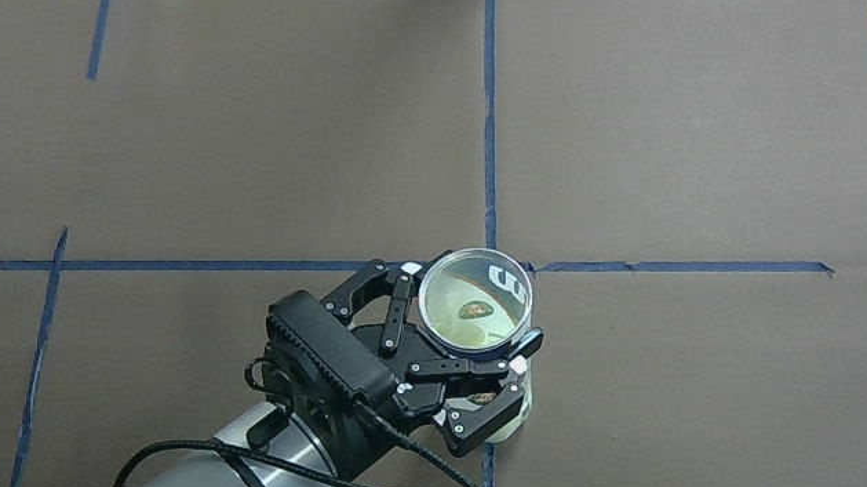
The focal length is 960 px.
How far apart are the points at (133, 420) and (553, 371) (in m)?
0.371
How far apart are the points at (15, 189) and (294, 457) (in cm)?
54.9
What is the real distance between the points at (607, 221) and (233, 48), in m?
0.423
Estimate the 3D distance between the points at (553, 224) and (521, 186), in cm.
5.1
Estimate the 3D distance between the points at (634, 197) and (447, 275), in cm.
31.4
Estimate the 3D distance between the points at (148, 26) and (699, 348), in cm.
64.2
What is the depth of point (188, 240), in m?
0.902
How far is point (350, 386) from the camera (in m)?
0.528
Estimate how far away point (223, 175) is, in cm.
93.1
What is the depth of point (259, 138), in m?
0.942
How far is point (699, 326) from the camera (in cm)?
88.3
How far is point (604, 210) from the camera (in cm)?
92.2
